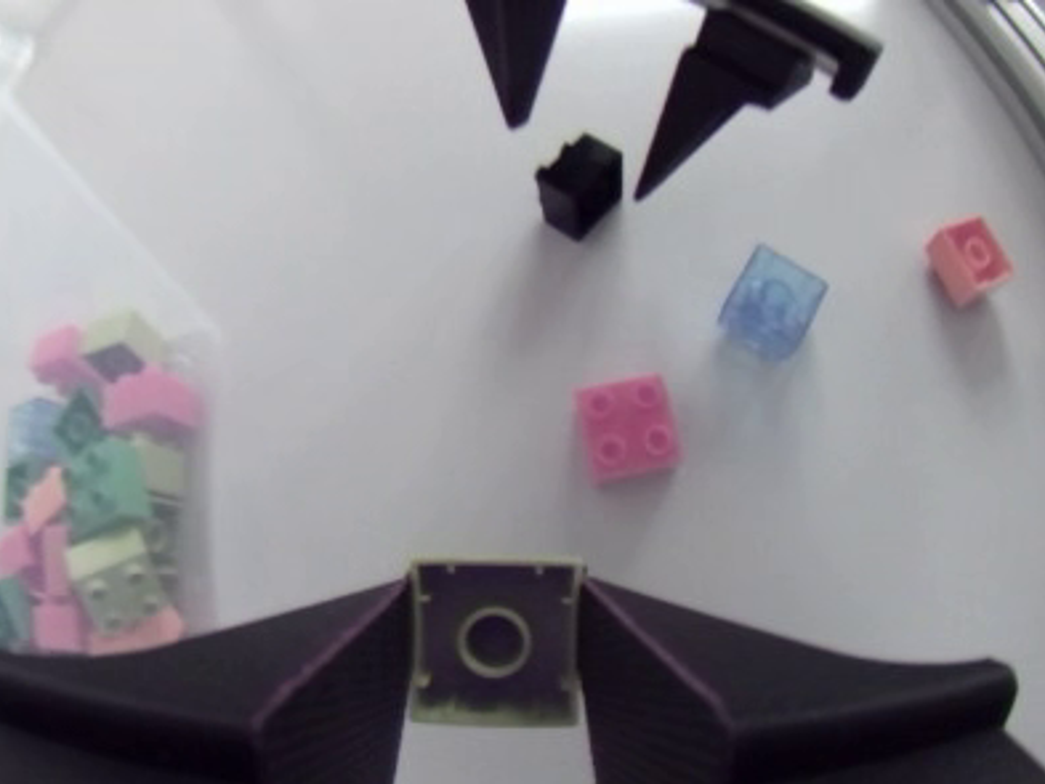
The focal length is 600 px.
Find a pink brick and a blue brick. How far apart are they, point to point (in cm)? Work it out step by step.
Pink brick: pixel (626, 426), depth ≈ 19.8 cm
Blue brick: pixel (772, 298), depth ≈ 19.9 cm
Difference in the image plane ≈ 7.3 cm
Depth difference = 19.9 − 19.8 = 0.1 cm
Straight-line distance = √(difference in the image plane² + depth difference²) = √(7.3² + 0.1²) = 7.3 cm
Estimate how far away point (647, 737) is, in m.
0.07
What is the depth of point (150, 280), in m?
0.21
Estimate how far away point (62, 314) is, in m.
0.15
